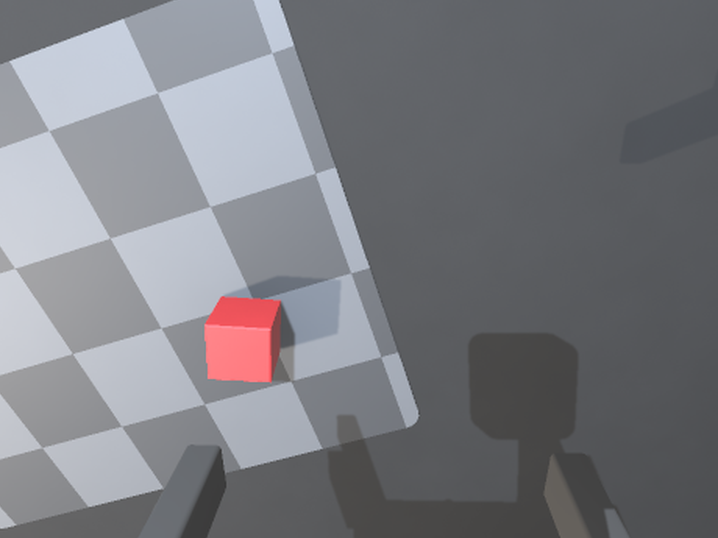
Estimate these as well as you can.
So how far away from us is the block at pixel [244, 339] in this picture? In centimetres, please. 23.8 centimetres
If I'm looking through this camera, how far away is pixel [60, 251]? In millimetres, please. 255 millimetres
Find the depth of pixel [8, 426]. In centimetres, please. 30.1 centimetres
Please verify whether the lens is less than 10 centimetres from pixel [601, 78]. no
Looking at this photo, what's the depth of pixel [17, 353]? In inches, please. 11.0 inches
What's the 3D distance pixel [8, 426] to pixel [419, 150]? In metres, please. 0.295 metres
